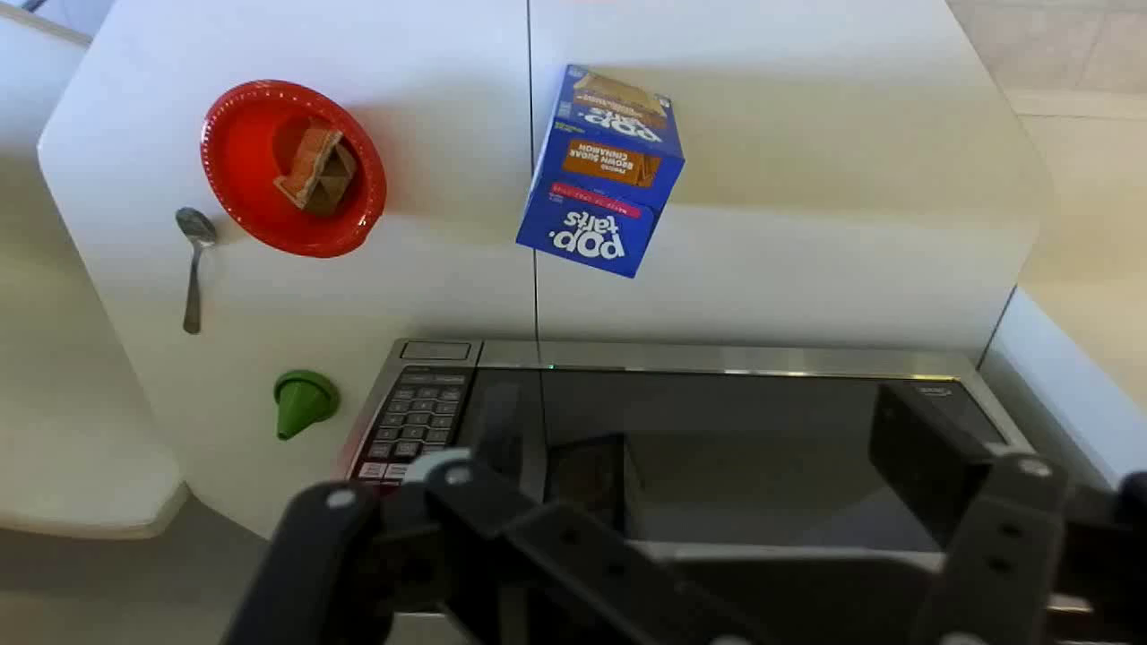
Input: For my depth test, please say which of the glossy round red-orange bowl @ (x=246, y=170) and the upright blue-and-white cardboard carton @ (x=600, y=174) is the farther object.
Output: The glossy round red-orange bowl, it's more distant.
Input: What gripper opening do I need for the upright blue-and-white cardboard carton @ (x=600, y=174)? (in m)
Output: 0.088 m
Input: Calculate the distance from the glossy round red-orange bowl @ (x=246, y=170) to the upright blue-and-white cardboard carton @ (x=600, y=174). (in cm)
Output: 32.7 cm
